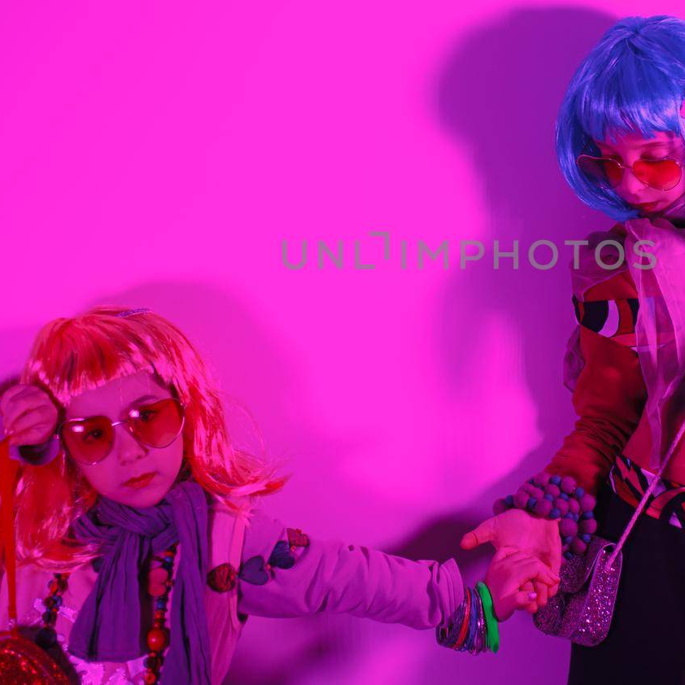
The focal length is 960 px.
(1) distance the beaded bracelet near (557, 508) and the silver glitter handbag near (604, 555)
A) 79 mm
B) 134 mm
Solution: A
(2) Estimate the real-world distance between the spot at pixel (159, 146) and the spot at pixel (30, 533).
A) 1233 mm
B) 473 mm
C) 763 mm
D) 293 mm
Solution: B
(3) the depth at the spot at pixel (185, 185)?
A) 1193 mm
B) 2247 mm
Solution: A
(4) How far back from the lens is the spot at pixel (611, 431)?
A) 655 mm
B) 2386 mm
C) 1250 mm
D) 343 mm
Solution: C
(5) Depth to the beaded bracelet near (557, 508), please.
A) 1189 mm
B) 2416 mm
C) 9970 mm
D) 4907 mm
Solution: A
